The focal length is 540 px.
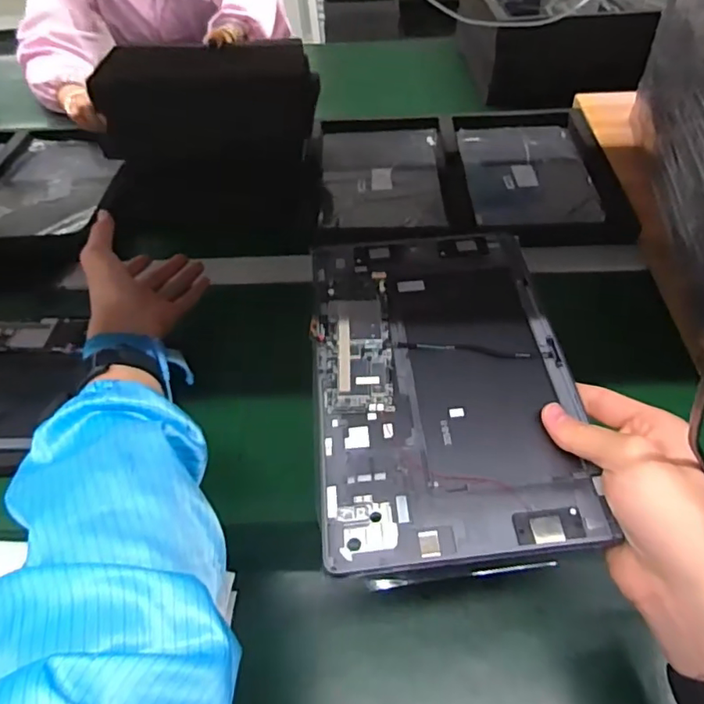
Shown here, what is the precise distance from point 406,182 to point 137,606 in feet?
2.030

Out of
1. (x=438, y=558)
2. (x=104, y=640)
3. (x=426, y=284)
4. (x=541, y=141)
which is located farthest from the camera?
(x=541, y=141)

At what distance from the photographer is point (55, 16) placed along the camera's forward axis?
101.3cm

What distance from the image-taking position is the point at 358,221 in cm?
71.3

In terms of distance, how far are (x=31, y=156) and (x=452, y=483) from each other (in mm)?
874

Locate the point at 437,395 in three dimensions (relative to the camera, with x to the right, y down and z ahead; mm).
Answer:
(57, 28, 356)

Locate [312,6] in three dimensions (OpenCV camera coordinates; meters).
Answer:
(-0.144, -1.294, 1.968)

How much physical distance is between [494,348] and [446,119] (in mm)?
573

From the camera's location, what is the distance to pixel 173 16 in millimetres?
1077

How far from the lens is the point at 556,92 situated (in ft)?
2.785

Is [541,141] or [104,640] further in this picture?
[541,141]

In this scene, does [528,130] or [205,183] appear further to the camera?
[205,183]

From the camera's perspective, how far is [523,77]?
2.789ft

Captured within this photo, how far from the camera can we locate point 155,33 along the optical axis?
109.2 centimetres

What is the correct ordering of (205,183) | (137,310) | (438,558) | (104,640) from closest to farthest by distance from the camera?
(104,640)
(438,558)
(137,310)
(205,183)

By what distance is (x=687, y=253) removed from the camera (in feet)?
1.813

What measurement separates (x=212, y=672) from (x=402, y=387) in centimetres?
18.3

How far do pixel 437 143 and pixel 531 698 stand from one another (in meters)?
0.699

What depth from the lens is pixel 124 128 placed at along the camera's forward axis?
0.841m

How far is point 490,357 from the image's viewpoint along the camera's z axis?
37.2 centimetres

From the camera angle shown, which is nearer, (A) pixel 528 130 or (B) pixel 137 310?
(B) pixel 137 310

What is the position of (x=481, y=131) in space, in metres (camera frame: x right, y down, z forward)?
(0.204, -0.345, 0.816)

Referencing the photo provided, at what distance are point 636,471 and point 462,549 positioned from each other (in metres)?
0.100
